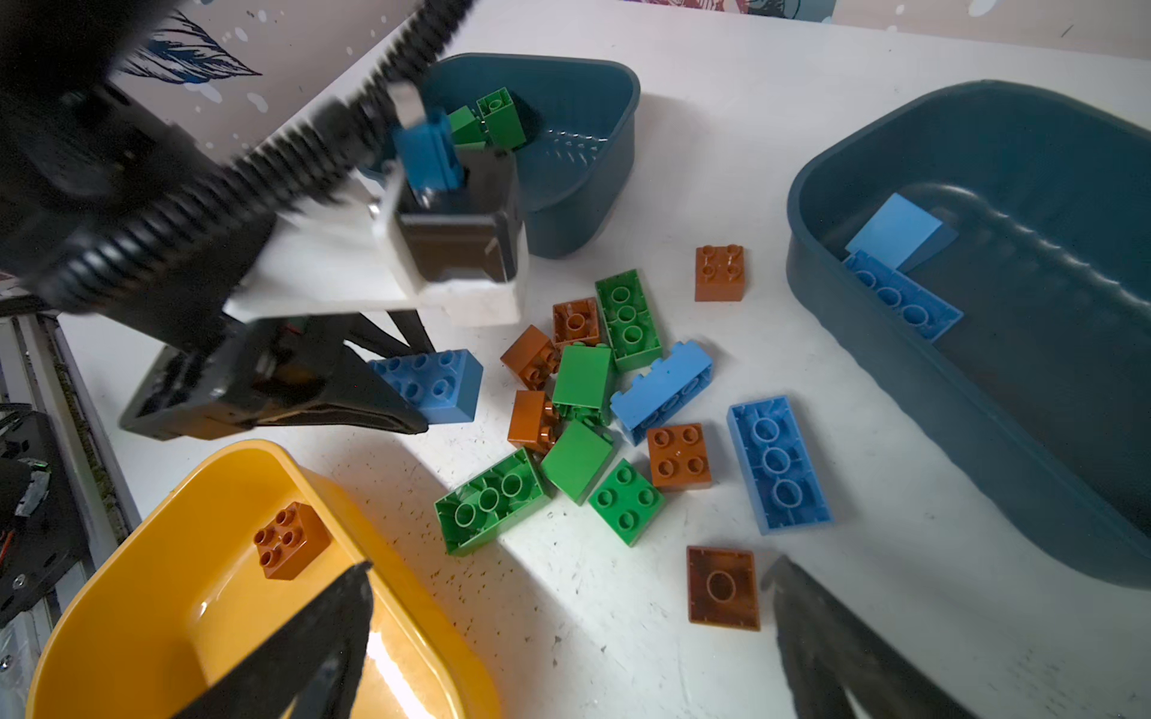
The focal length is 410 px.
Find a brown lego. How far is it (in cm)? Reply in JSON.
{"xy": [721, 570], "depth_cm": 20.0}
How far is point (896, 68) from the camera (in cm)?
35.1
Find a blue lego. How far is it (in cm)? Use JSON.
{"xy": [789, 503], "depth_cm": 21.1}
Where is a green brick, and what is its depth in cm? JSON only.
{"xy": [485, 507], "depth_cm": 24.4}
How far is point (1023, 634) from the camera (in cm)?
18.0
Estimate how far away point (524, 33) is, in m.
0.532
